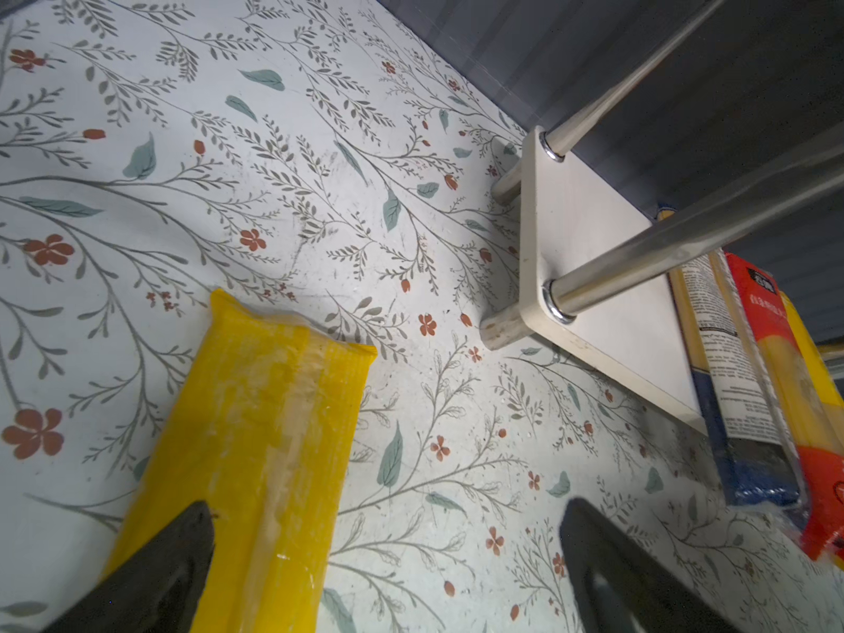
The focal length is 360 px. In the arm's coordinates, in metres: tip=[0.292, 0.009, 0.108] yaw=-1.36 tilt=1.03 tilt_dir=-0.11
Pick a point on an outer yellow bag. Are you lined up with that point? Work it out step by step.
Outer yellow bag: at (255, 444)
Spot straight below the gripper: (306, 521)
Gap right in the picture ≈ -0.025 m
Gap up in the picture ≈ 0.027 m
Picture right, in the arm's axes = (cos(yaw), sin(yaw)) = (cos(-1.36), sin(-1.36)) = (0.209, -0.978)
Picture up, in the arm's axes = (-sin(yaw), cos(yaw)) = (0.978, 0.209)
Move = gap right · picture right + gap up · picture up = -0.025 · (0.209, -0.978) + 0.027 · (0.978, 0.209) = (0.021, 0.030) m
New position = tip + move = (0.292, 0.009) + (0.021, 0.030) = (0.313, 0.039) m
Length of the move = √(0.021² + 0.030²) = 0.037 m
Lined up (within 0.02 m)? 0.037 ≥ 0.02, so no
